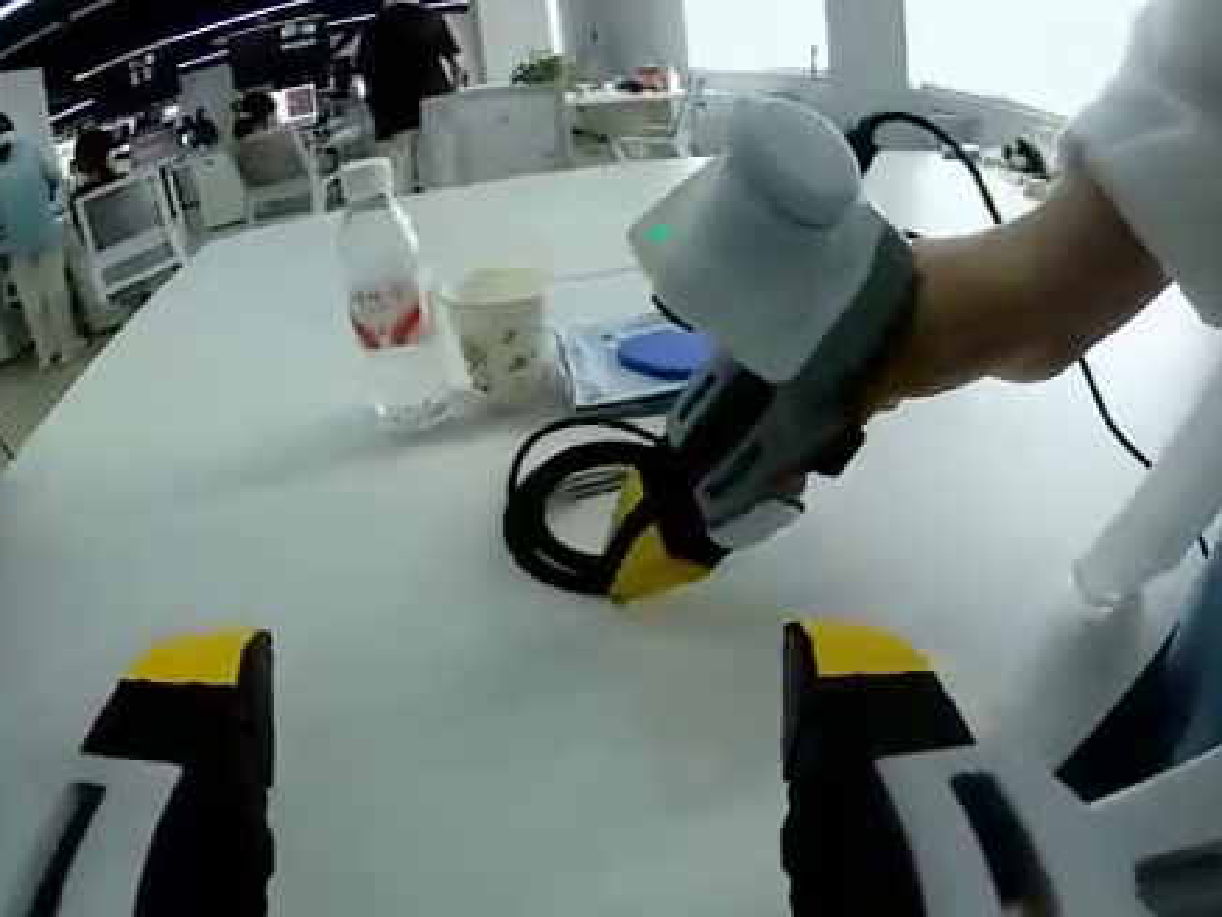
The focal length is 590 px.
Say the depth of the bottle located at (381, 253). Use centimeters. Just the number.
33.8

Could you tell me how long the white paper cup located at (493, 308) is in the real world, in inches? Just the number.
3.8

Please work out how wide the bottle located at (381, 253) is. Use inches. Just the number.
1.8

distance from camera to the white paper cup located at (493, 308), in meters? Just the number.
0.360

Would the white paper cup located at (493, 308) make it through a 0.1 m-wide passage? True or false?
True

